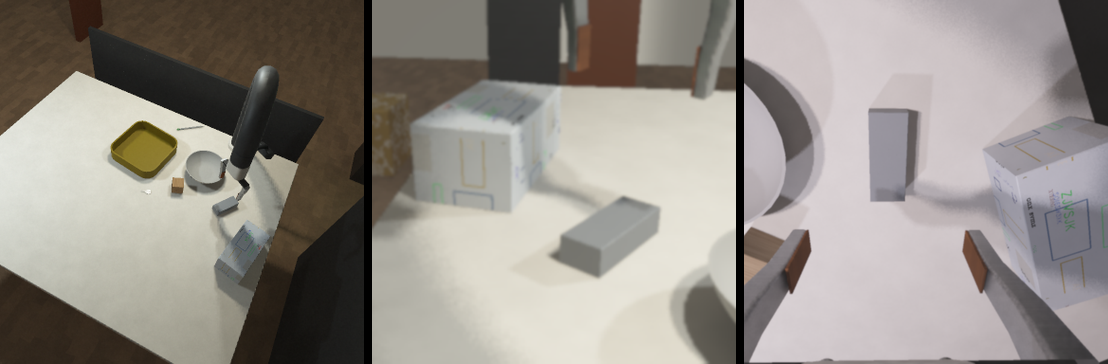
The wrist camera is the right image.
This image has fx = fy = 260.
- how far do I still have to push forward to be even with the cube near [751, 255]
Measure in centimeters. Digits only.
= 9.4
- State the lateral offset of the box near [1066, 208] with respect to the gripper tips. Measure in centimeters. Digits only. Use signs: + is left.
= -16.1
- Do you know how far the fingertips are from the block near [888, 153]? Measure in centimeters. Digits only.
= 11.4
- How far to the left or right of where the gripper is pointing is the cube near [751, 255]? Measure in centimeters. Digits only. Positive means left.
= +14.8
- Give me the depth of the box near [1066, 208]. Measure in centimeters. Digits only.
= 23.0
